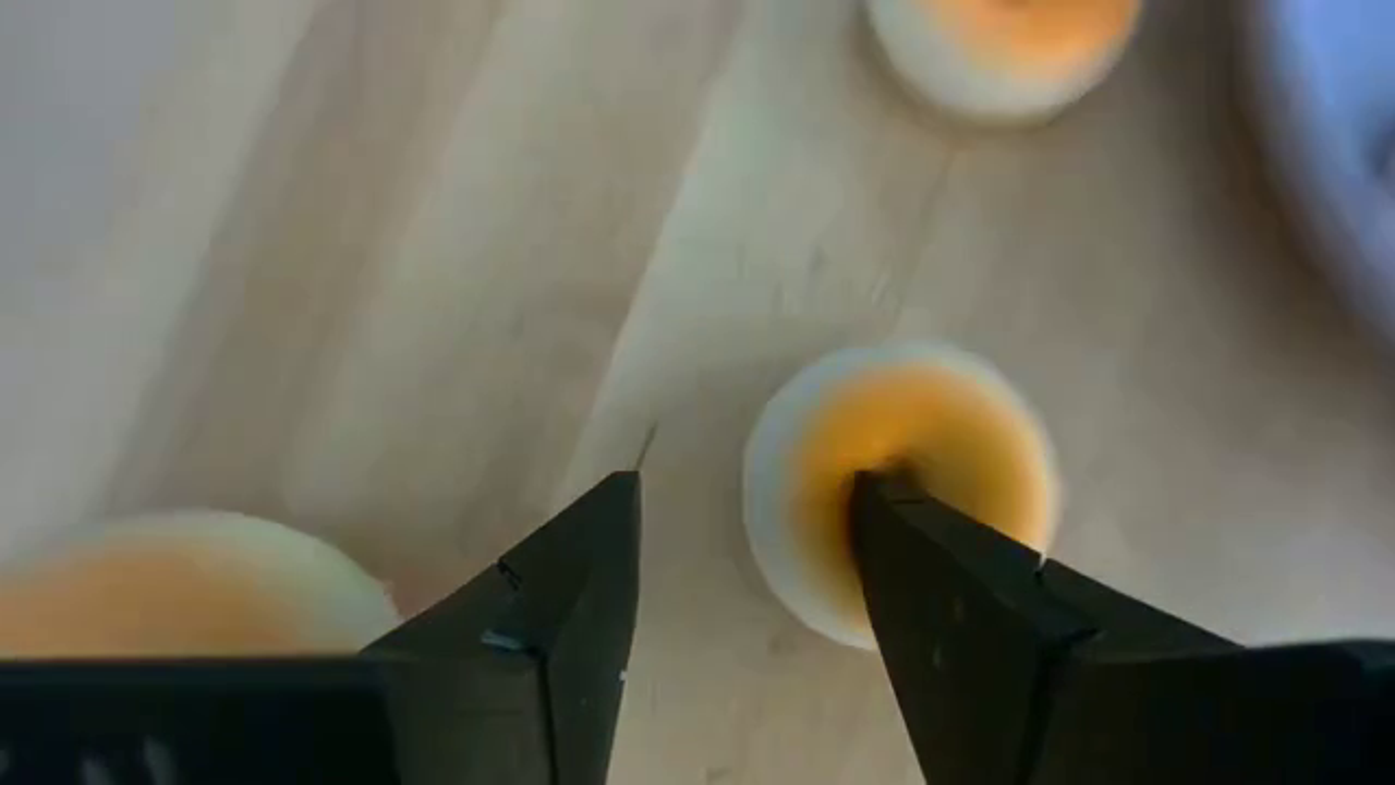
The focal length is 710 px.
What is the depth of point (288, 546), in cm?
9.9
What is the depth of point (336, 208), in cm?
12.7
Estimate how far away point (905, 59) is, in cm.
13.0
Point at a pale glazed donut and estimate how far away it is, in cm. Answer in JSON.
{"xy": [999, 57], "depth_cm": 12.0}
